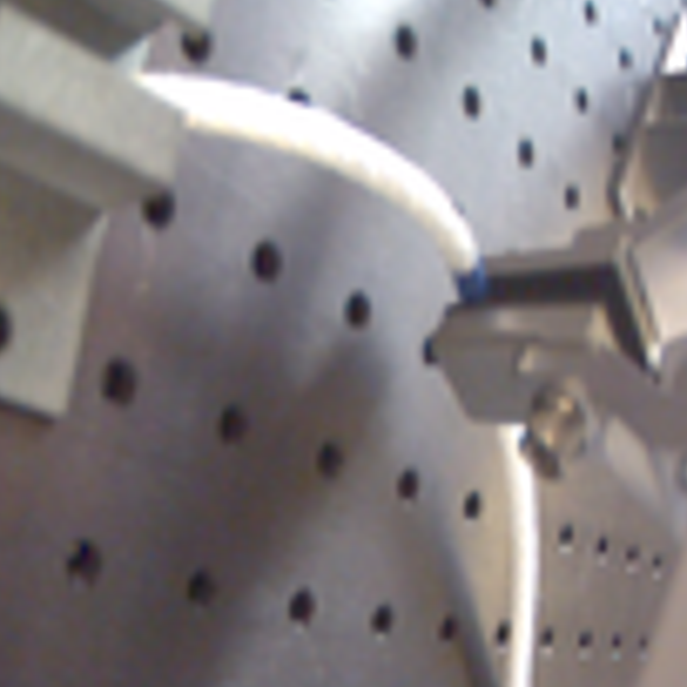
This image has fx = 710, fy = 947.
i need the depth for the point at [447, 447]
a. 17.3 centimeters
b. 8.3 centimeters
a.
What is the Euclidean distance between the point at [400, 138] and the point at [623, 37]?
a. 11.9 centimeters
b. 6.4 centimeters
a.
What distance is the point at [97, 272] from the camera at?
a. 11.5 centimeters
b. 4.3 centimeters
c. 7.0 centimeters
a.
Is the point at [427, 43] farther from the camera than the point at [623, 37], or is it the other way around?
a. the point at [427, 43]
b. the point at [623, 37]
b.
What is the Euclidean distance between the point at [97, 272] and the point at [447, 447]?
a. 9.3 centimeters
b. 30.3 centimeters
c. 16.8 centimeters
a.
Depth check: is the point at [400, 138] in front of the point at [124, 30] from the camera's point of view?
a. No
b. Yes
a.
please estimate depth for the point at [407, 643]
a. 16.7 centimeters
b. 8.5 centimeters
a.
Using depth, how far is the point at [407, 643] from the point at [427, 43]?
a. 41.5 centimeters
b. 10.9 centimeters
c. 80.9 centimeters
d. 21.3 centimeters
b.
